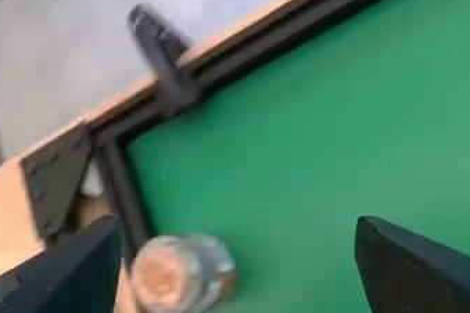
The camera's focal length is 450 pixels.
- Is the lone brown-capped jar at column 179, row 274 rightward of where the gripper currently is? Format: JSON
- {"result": false}
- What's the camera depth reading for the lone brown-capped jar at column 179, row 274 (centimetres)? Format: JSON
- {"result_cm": 21.1}
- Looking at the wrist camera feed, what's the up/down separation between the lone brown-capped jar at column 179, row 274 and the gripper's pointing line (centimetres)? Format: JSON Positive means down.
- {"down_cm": 6.9}
